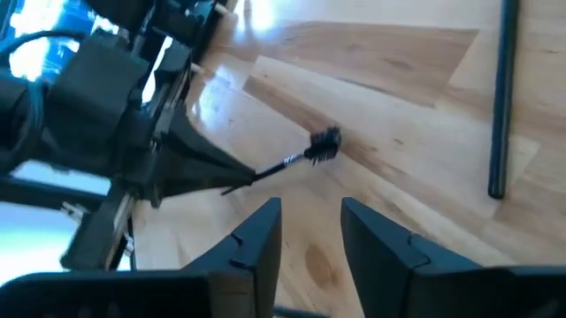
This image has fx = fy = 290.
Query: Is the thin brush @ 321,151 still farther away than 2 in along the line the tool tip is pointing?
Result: yes
